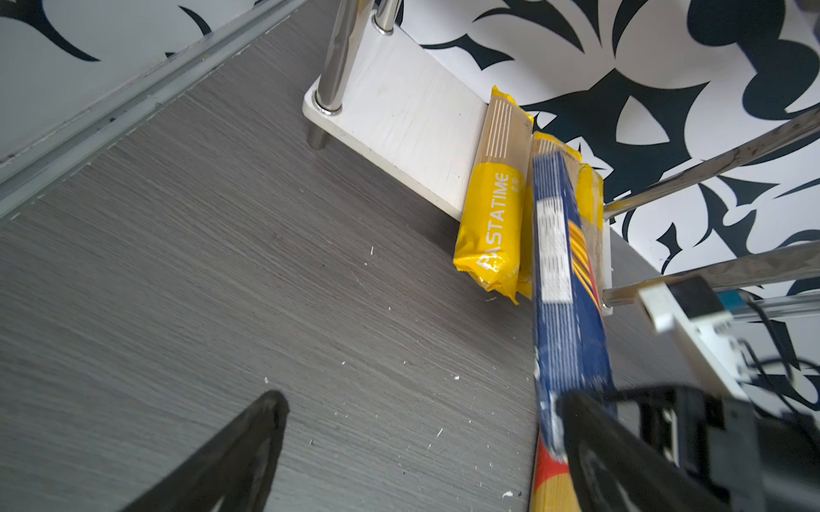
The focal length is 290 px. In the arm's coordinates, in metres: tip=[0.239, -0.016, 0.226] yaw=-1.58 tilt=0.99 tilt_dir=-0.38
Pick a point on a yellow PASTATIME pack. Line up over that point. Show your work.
Yellow PASTATIME pack: pixel (488, 244)
Going straight down, the gripper lands at: (304, 394)
Offset right in the picture ≈ 0.142 m
Offset up in the picture ≈ 0.132 m
Picture right, in the arm's axes = (cos(yaw), sin(yaw)) = (cos(-1.58), sin(-1.58)) = (-0.009, -1.000)
Picture up, in the arm's axes = (-sin(yaw), cos(yaw)) = (1.000, -0.009)
Move = offset right * picture right + offset up * picture up = 0.142 * (-0.009, -1.000) + 0.132 * (1.000, -0.009) = (0.131, -0.143) m
Target = tip + move = (0.239, -0.016) + (0.131, -0.143) = (0.370, -0.159) m
Distance to move = sqrt(0.131^2 + (-0.143)^2) = 0.194 m
Lined up to begin with (within 0.02 m)? 0.194 >= 0.02, so no
